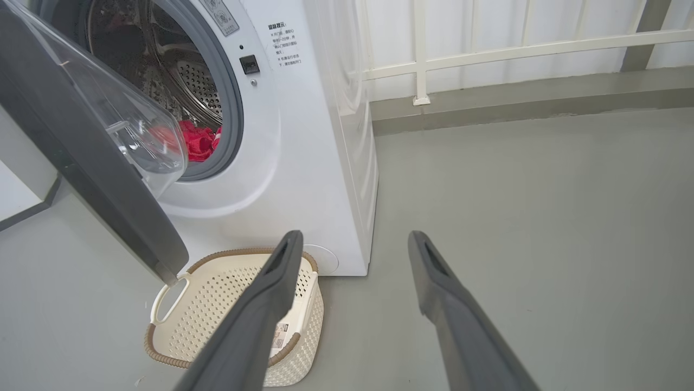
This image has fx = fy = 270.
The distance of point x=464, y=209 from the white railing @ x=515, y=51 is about 28.8 inches.
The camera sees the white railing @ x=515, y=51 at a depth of 38.9 inches.
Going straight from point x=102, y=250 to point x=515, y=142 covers 59.7 inches.
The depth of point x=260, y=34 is 12.4 inches.
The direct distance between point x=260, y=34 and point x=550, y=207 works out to 29.1 inches.
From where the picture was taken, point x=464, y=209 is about 27.9 inches away.
